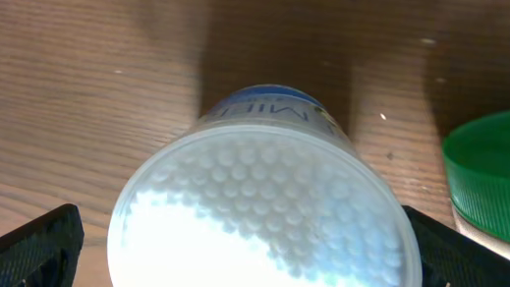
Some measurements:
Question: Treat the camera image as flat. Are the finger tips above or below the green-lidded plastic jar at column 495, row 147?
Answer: Below

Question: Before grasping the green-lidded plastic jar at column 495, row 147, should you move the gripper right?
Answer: Yes

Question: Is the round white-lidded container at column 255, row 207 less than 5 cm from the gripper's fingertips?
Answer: Yes

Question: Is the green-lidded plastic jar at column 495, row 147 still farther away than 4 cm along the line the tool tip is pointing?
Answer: No

